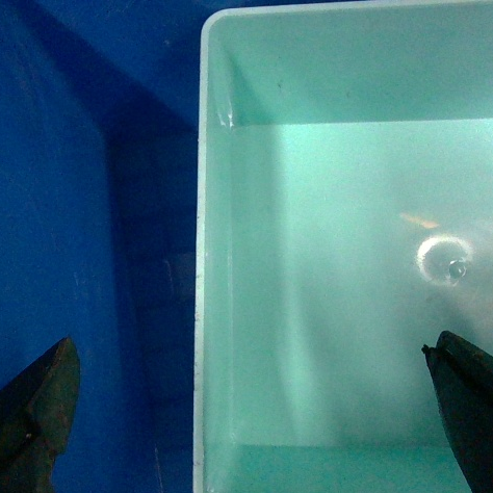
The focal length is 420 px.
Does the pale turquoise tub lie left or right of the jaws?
right

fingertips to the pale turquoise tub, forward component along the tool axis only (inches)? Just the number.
6.7

